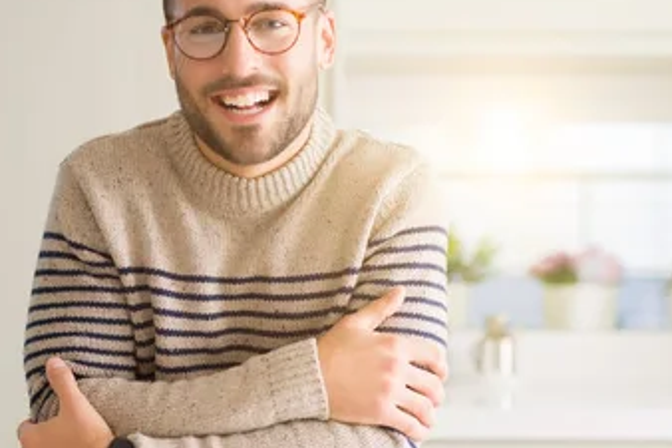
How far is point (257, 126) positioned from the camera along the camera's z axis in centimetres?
151

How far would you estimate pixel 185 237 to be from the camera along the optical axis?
5.10 ft

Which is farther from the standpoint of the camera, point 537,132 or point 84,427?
point 537,132

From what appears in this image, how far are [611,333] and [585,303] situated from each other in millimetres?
90

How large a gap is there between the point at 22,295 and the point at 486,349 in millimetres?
965

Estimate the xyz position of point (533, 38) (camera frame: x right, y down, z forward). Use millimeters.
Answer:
(406, -379, 2903)

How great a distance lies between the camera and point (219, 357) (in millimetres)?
1533

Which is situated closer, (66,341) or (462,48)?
(66,341)

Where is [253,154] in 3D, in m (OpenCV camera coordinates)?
(-0.09, -0.08, 1.54)

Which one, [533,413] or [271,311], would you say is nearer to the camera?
[271,311]

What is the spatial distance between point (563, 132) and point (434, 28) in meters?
0.51

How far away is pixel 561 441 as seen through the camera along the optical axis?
256 centimetres

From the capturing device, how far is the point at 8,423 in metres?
2.63

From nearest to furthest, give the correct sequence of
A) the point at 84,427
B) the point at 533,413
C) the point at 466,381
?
the point at 84,427 → the point at 533,413 → the point at 466,381

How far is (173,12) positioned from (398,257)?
356 millimetres

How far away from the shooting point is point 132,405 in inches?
55.6

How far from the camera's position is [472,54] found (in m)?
2.94

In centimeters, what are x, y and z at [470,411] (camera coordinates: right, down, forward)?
(24, 34, 256)

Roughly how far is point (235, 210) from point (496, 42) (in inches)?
57.0

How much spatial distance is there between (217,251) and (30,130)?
1193 mm

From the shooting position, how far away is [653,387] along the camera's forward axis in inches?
125

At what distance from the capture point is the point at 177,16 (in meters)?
1.48

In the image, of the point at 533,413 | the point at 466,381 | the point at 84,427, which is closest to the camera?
the point at 84,427
